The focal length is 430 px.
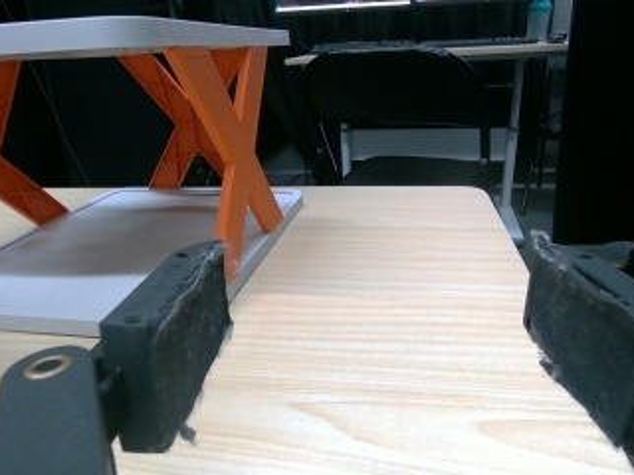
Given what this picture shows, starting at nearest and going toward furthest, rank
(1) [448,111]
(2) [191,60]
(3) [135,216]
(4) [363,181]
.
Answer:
1. (2) [191,60]
2. (3) [135,216]
3. (1) [448,111]
4. (4) [363,181]

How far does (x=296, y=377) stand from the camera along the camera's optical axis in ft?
0.744

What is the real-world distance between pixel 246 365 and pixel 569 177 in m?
1.224

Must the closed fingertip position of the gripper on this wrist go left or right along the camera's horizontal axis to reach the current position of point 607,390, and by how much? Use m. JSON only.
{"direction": "right", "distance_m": 0.034}

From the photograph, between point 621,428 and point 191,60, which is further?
point 191,60

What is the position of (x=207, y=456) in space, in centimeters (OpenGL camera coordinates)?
(-4.7, -9.4, -18.7)

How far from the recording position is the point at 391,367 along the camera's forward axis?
22.8cm

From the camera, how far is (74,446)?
4.8cm

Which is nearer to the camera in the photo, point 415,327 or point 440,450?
point 440,450

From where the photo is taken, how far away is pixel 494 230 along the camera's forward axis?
0.377 m

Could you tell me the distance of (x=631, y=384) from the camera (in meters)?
0.063

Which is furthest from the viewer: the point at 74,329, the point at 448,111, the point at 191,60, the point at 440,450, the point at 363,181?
the point at 363,181

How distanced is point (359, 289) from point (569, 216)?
3.820 ft

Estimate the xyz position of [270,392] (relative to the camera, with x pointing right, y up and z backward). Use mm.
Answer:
(-23, -79, -219)

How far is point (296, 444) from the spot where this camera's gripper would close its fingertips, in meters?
0.116

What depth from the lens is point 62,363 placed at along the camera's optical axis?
0.064 metres

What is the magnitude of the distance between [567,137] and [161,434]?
1.314 metres

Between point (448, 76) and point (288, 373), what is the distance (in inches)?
33.39

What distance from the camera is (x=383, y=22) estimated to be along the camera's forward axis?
2030mm

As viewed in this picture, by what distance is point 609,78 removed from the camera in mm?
1058

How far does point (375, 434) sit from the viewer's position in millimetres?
190

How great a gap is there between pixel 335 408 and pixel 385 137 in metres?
1.880

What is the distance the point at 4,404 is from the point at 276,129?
2396 mm

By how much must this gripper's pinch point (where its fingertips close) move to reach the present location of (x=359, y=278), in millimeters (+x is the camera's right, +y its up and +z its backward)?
(17, -23, -204)

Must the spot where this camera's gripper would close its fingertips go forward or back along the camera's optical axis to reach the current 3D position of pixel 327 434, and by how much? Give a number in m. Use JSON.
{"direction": "forward", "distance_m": 0.080}

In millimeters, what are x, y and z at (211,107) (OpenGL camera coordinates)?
(-63, 78, -262)

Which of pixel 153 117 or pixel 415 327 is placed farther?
pixel 153 117
